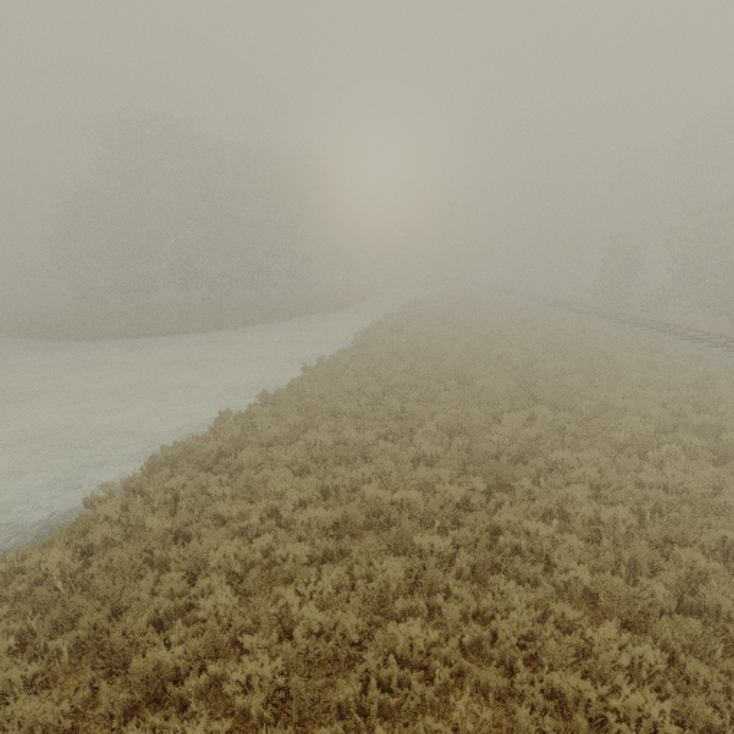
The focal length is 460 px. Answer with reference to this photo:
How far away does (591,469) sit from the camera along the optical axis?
967 cm

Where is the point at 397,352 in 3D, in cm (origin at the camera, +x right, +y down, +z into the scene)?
(149, -61, 2203)

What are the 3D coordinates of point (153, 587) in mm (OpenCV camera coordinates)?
(-3425, 3578, 7368)

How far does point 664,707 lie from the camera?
4.26 metres

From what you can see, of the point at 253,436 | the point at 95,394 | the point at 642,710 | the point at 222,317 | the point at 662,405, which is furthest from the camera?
the point at 222,317

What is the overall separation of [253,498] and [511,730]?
601 cm

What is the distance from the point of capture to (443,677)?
17.1 feet

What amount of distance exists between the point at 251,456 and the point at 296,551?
411 cm

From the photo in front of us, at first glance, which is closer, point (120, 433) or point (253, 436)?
point (253, 436)

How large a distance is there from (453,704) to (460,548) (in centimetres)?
260

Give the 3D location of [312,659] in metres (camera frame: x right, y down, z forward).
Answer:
(-0.67, 3.64, 5.50)

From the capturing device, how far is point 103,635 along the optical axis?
596 centimetres

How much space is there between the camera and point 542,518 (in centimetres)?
862

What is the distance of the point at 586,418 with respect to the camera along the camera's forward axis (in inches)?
536

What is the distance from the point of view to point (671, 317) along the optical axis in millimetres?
30752

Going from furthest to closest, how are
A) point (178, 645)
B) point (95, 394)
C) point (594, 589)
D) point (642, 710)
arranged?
point (95, 394)
point (594, 589)
point (178, 645)
point (642, 710)

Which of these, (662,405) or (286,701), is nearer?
(286,701)
